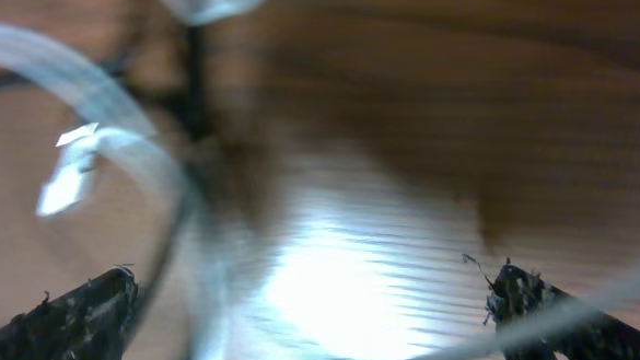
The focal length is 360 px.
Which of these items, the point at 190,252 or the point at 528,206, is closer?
the point at 528,206

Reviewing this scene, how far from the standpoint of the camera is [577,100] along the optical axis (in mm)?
101

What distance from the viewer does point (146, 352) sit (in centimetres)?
15.6

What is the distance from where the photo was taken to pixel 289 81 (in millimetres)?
117

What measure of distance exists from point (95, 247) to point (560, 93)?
0.592 feet

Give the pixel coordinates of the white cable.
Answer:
(126, 103)

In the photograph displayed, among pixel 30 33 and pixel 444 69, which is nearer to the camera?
pixel 444 69

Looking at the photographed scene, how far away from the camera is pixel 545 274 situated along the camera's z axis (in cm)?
11.3

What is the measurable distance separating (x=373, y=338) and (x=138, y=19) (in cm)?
14.3

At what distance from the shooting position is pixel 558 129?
0.104 metres

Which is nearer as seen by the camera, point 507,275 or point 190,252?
point 507,275

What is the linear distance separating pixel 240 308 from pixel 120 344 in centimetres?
5.9

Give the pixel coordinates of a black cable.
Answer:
(193,81)

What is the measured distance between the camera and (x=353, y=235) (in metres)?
0.124

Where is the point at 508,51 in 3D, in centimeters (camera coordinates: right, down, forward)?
(5.4, -3.7, 10.2)

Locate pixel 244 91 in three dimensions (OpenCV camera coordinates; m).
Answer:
(-0.026, -0.030, 0.121)

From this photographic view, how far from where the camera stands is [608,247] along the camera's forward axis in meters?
0.108

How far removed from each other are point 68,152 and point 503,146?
6.42 inches

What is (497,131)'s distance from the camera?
0.353 ft
